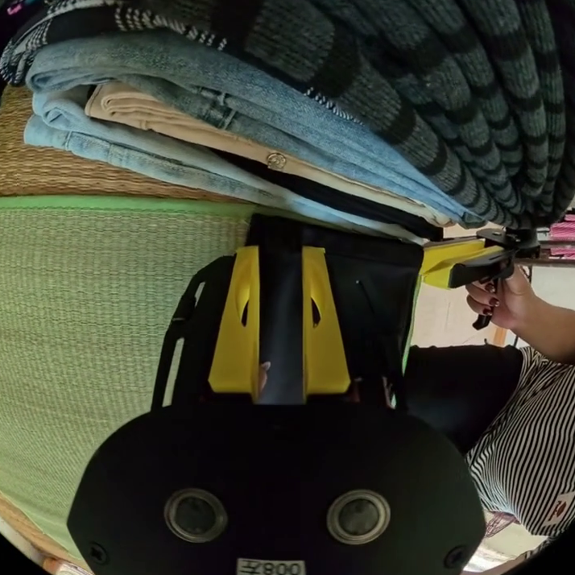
What depth would a depth sensor at the camera report for the spot at pixel (448, 179)? Answer in centimetres. Answer in JSON. -> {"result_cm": 9.5}
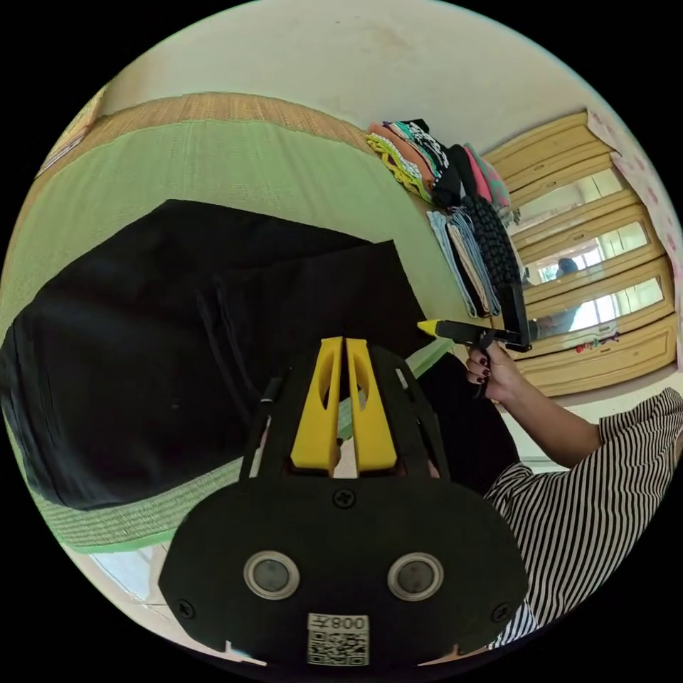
What depth would a depth sensor at the camera report for the spot at pixel (232, 306)? Answer in centimetres. Answer in JSON. -> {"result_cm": 22.1}
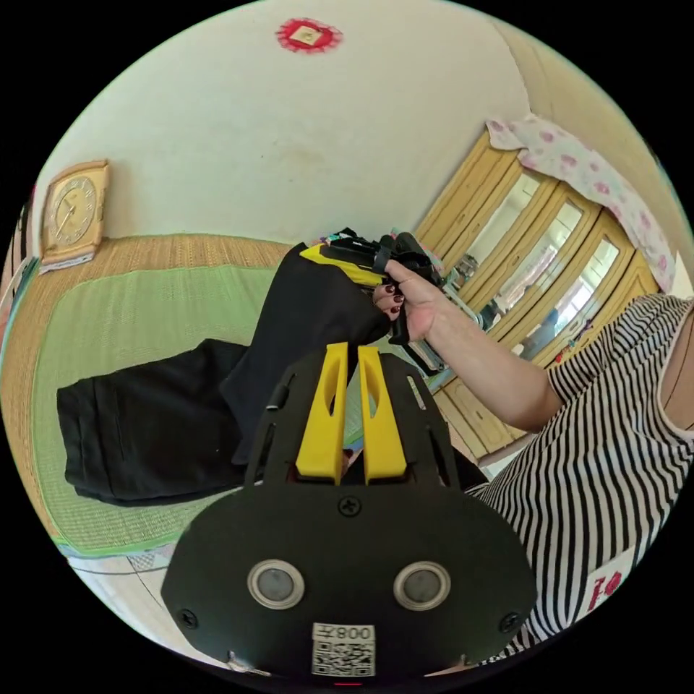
What depth would a depth sensor at the camera report for the spot at pixel (311, 489)? Answer in centimetres. Answer in JSON. -> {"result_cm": 5.1}
